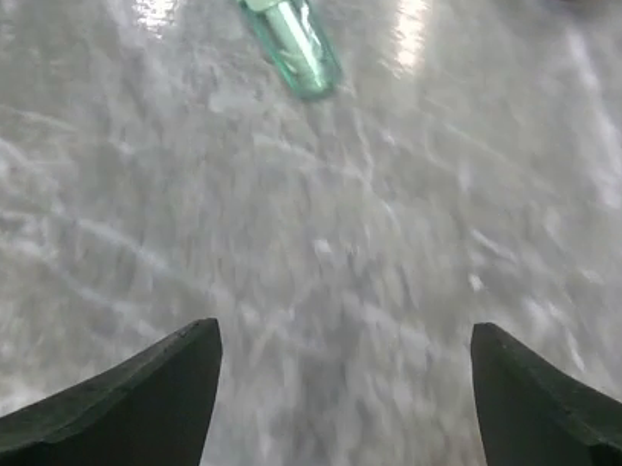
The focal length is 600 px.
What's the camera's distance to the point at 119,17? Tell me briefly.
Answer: The point at 119,17 appears at a camera distance of 243 millimetres.
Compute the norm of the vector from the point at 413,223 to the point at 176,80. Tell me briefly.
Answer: The estimated distance from the point at 176,80 to the point at 413,223 is 114 millimetres.
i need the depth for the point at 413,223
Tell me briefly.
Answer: In camera coordinates, the point at 413,223 has a depth of 260 millimetres.
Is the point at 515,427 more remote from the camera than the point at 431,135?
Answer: no
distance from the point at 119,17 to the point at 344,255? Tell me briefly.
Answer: Taking depth into account, the point at 119,17 and the point at 344,255 are 130 millimetres apart.
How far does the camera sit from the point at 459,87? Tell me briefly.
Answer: The point at 459,87 has a depth from the camera of 248 millimetres.
